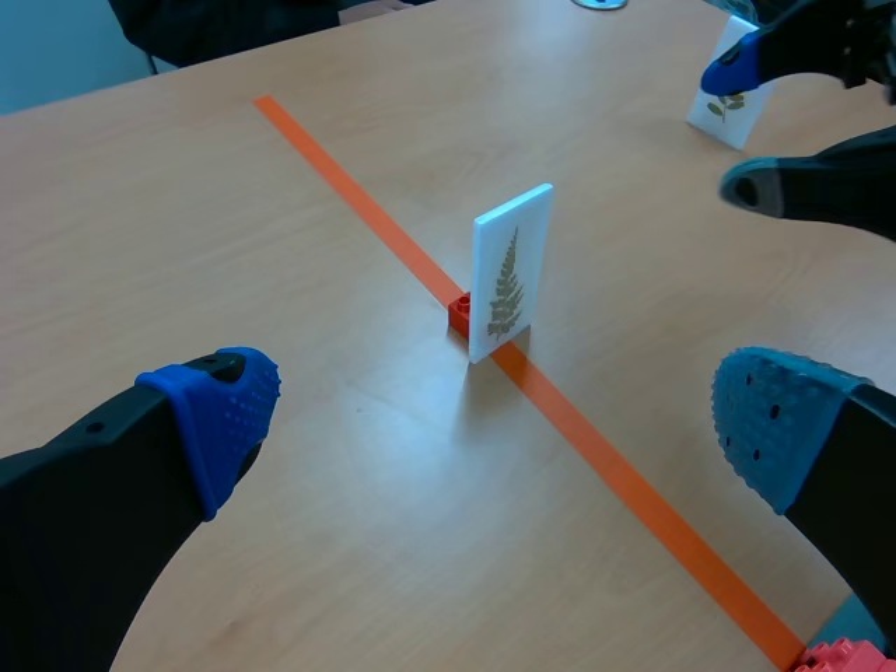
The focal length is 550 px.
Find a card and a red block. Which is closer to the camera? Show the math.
Card: at (511, 231), depth ~ 29.3 cm
Red block: at (458, 308), depth ~ 36.3 cm
Depths: 29.3 < 36.3
Answer: card
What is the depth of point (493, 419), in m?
0.335
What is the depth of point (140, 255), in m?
0.396
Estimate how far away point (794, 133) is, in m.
0.531
